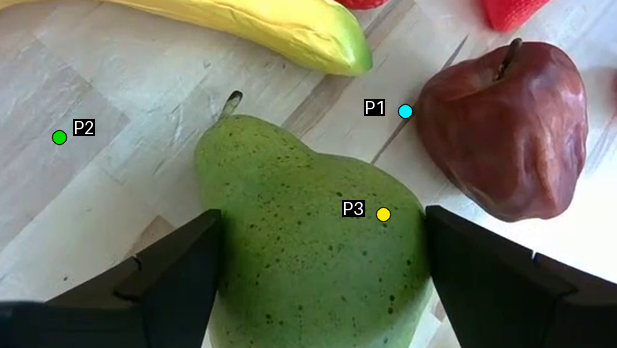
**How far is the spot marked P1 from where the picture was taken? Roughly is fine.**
Estimated at 18 centimetres.

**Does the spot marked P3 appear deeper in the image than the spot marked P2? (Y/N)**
N

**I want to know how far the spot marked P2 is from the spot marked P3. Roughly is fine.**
~11 centimetres

